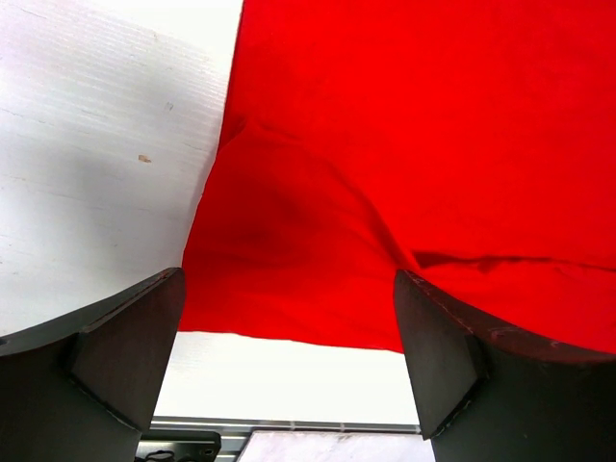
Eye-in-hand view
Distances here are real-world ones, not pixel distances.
Question: Please compute the straight-line distance between pixel 345,90 and pixel 257,114.
Answer: 4.6 cm.

Question: Camera-to-pixel 141,391 range?
Answer: 11.2 cm.

Question: what depth is pixel 257,114 at
Answer: 18.8 cm.

Question: Need the farther of pixel 380,108 and pixel 160,344 from the camera.
Answer: Pixel 380,108.

Question: Find the distance between pixel 345,90 and the camera.
Answer: 19.3 cm.

Question: Tell me the distance from the viewpoint to pixel 324,89.
Answer: 19.0 cm.

